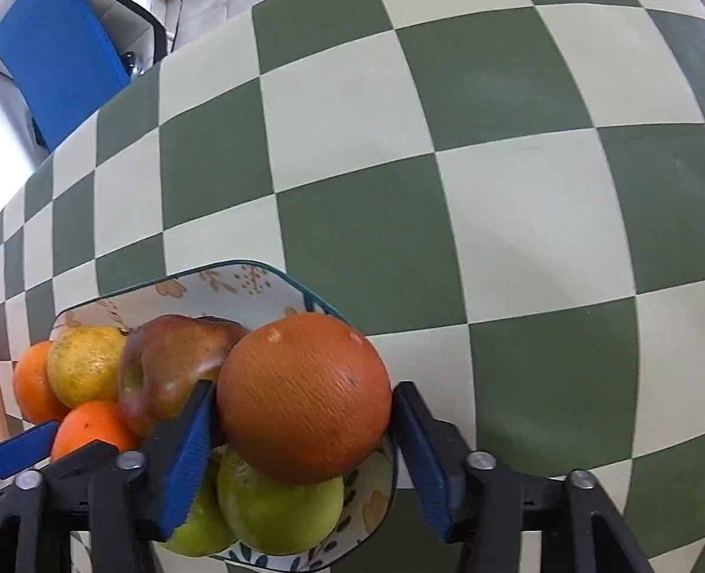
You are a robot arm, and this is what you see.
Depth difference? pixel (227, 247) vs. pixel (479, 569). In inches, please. roughly 5.6 inches
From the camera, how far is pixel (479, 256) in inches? roughly 5.8 inches
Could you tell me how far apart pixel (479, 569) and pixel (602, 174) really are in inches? roughly 6.1 inches
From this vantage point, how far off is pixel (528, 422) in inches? roughly 5.4 inches
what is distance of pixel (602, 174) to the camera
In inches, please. roughly 5.1 inches
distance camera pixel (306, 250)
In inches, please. roughly 6.7 inches
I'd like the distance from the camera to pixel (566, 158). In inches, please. roughly 5.3 inches
